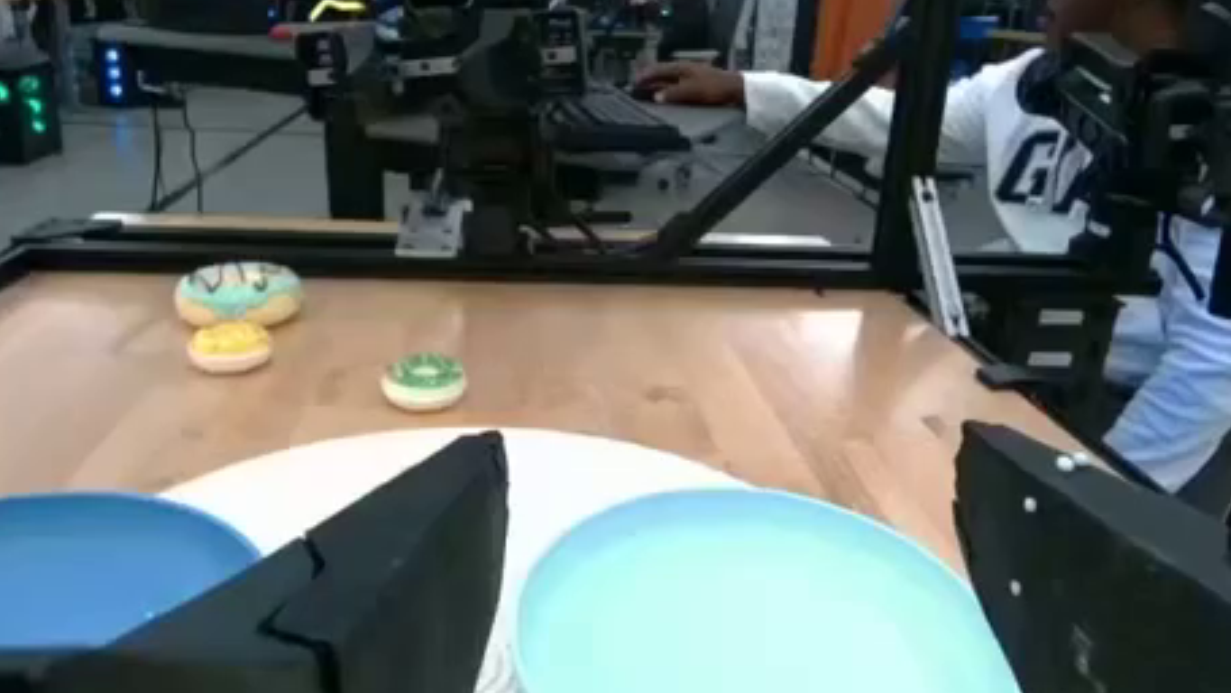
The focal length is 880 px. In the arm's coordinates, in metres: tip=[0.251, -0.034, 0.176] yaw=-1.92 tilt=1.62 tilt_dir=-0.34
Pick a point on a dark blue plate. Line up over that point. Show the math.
Dark blue plate: pixel (14, 572)
Spot straight below the gripper: below the image
Error right in the image ≈ -0.243 m
Error up in the image ≈ 0.188 m
Image right, in the arm's axes = (cos(yaw), sin(yaw)) = (cos(-1.92), sin(-1.92)) = (-0.342, -0.940)
Image up, in the arm's axes = (-sin(yaw), cos(yaw)) = (0.940, -0.342)
Move = error right * image right + error up * image up = -0.243 * (-0.342, -0.940) + 0.188 * (0.940, -0.342) = (0.260, 0.164) m
Target = tip + move = (0.251, -0.034) + (0.260, 0.164) = (0.511, 0.130) m
Distance to move = sqrt(0.260^2 + 0.164^2) = 0.307 m
Lined up already (within 0.02 m)? 0.307 >= 0.02, so no
